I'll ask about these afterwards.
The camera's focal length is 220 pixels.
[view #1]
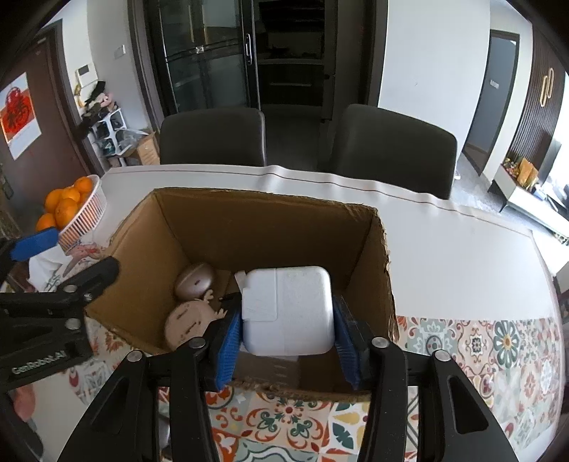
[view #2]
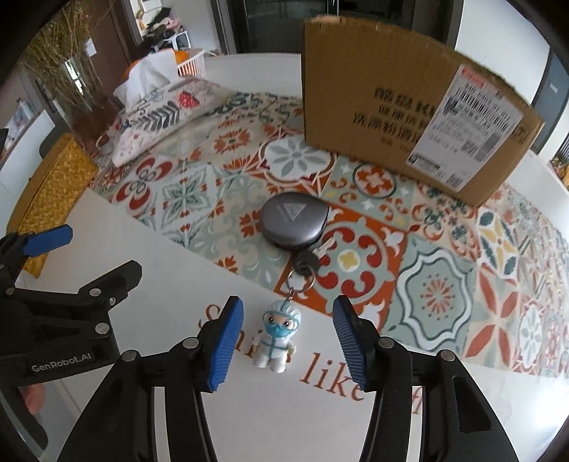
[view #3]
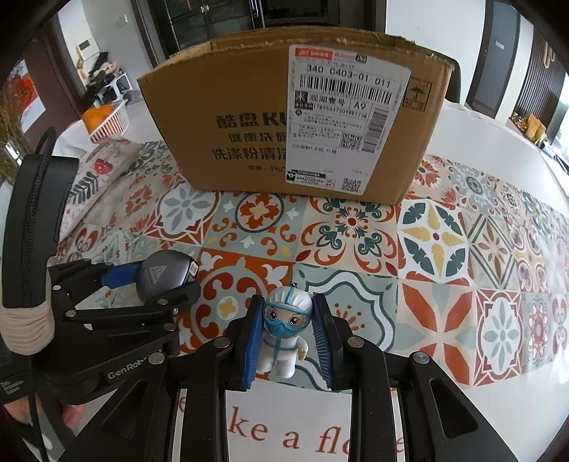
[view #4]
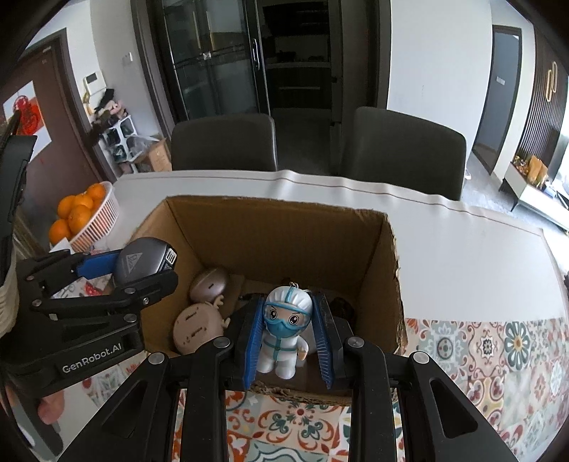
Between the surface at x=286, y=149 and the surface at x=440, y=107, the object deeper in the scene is the surface at x=286, y=149.
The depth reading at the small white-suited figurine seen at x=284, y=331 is 10.1 centimetres.
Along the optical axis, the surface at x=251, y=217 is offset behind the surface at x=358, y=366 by 14.8 centimetres.
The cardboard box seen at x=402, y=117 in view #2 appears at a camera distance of 15.7 centimetres.
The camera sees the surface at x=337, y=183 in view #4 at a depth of 45.3 centimetres.
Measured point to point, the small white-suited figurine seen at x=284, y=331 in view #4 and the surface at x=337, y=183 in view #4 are 40.8 centimetres apart.
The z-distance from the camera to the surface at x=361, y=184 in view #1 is 44.1 centimetres.
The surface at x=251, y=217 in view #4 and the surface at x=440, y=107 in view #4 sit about 129.4 centimetres from each other.
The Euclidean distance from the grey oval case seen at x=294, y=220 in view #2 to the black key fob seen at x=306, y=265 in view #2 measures 3.8 centimetres.
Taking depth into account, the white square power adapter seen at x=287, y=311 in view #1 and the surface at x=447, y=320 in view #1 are 30.0 centimetres apart.
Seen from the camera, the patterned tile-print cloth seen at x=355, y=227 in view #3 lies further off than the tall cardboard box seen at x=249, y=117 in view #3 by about 5.7 centimetres.
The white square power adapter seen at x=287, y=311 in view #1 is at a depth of 9.8 centimetres.
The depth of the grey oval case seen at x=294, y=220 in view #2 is 17.0 centimetres.
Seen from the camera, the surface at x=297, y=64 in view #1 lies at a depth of 220.0 centimetres.
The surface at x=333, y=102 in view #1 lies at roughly 121.6 centimetres from the camera.
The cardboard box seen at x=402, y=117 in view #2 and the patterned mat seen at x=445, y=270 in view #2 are 15.0 centimetres apart.
